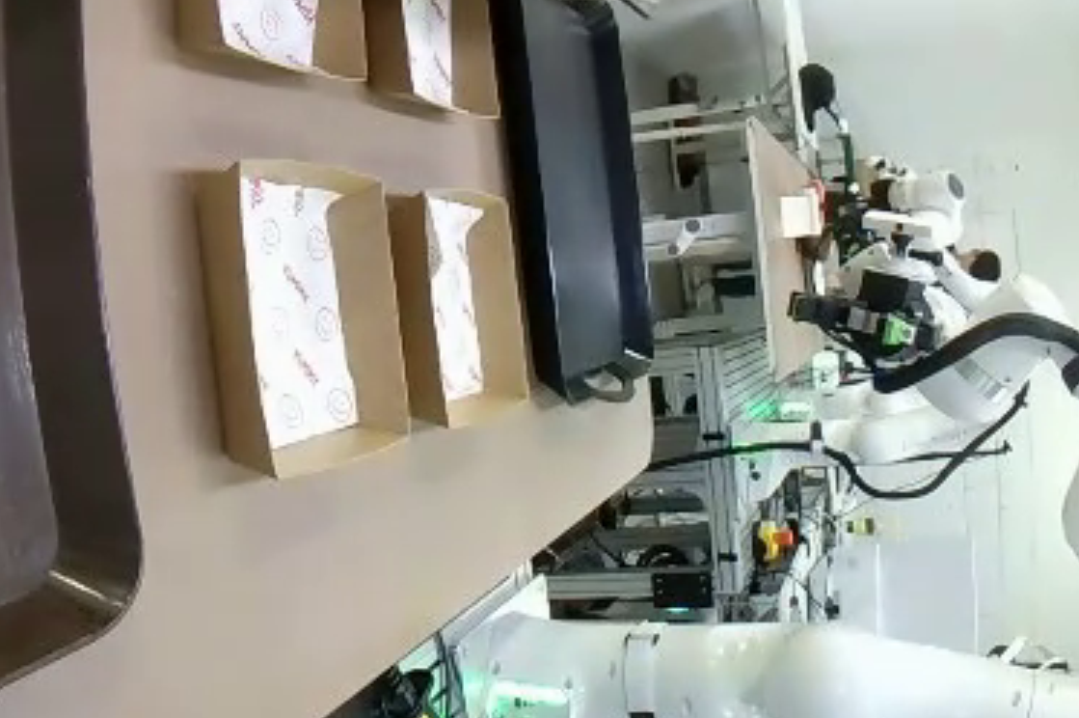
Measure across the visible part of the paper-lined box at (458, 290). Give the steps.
Real span ≈ 15.3 cm
Edges: (446, 192), (474, 419)
Span in the image = sqrt((474 - 446)^2 + (419 - 192)^2) = 229 px
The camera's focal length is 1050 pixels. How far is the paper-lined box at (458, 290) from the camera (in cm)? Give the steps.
Depth = focal length * real span / span in the image = 1050 * 15.3 / 229 = 70.2 cm
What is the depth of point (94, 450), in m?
0.352
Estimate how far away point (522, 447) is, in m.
0.801
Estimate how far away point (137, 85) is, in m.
0.396
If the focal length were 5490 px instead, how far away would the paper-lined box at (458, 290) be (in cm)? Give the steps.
Depth = focal length * real span / span in the image = 5490 * 15.3 / 229 = 366.8 cm
